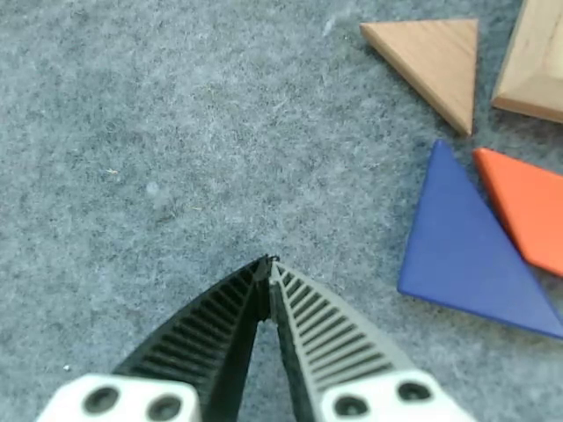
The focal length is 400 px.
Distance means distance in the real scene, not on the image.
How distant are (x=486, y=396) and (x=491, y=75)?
99 millimetres

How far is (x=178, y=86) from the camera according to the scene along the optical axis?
0.149 meters

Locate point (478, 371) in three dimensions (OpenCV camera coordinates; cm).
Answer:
(6.0, 4.8, 12.1)

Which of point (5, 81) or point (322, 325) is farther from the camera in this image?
point (5, 81)

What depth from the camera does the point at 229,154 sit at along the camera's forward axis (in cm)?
14.3

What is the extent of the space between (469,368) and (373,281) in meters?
0.038

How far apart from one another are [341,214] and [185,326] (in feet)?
0.207

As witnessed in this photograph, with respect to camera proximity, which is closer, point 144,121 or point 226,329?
point 226,329

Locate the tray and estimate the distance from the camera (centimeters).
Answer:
(537, 61), 11.3 centimeters

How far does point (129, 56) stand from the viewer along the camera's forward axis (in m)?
0.155

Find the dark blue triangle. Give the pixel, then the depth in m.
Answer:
(471, 255), 0.114 m

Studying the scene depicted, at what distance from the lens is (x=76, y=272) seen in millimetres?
156

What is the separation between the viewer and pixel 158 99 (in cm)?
15.1

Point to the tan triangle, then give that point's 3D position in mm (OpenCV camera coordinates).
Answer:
(427,57), at (44, -46, 120)

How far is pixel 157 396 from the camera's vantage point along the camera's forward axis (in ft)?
0.240

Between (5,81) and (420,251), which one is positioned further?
(5,81)

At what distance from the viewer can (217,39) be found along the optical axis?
14.6 centimetres

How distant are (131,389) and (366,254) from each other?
0.081 m

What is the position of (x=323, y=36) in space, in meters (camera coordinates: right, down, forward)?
(0.014, -0.060, 0.137)

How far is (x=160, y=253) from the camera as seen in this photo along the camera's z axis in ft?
0.485
